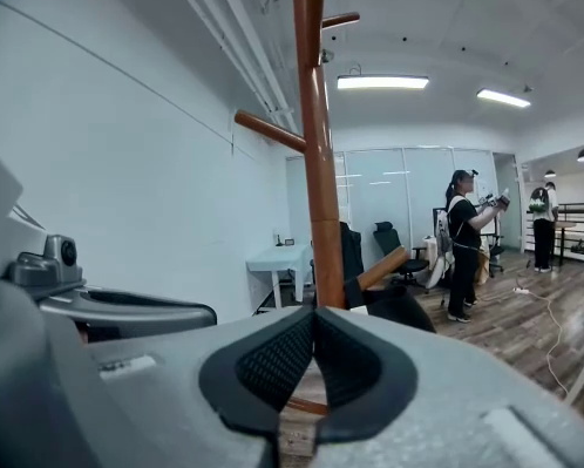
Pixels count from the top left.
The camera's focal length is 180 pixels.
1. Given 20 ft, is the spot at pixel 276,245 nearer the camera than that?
yep
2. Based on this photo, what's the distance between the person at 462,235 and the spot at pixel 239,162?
~8.1 ft
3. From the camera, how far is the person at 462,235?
~3.9 ft
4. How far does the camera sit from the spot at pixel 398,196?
~8.6 ft
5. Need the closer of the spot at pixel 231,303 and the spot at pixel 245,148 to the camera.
the spot at pixel 231,303
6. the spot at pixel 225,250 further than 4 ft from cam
yep
